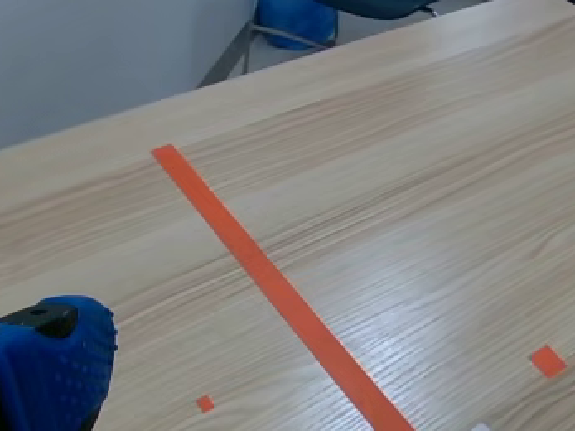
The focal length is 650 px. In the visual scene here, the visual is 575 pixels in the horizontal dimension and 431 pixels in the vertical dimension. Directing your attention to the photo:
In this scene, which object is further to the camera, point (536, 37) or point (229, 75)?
point (229, 75)

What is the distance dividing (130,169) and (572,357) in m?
0.360

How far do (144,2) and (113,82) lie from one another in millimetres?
190

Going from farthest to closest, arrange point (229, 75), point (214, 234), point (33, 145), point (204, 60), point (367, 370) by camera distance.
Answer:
point (229, 75) → point (204, 60) → point (33, 145) → point (214, 234) → point (367, 370)

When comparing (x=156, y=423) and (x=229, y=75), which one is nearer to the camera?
(x=156, y=423)

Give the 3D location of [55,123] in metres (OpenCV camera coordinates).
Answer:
(-0.429, -0.168, 1.264)

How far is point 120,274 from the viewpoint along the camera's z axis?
45.3cm

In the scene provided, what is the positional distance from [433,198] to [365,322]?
5.60 inches

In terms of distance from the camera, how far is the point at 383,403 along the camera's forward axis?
380mm

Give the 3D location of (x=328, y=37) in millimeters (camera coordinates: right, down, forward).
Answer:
(131, -545, 2089)

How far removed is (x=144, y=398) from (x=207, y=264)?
4.47 inches

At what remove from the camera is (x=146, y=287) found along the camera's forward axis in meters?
0.445

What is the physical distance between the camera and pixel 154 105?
1.981 feet

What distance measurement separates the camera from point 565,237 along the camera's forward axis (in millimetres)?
490

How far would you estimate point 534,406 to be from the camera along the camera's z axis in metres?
0.379

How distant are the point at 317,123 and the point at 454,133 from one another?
0.123 m

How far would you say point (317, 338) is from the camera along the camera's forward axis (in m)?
0.415

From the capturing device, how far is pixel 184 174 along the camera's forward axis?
533mm

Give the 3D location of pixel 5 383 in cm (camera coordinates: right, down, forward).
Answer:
(-3.8, 2.3, 8.7)

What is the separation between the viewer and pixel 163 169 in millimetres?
538

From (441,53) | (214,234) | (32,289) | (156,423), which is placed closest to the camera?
(156,423)

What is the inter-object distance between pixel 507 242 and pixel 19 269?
351 mm

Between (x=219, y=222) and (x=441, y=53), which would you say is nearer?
(x=219, y=222)
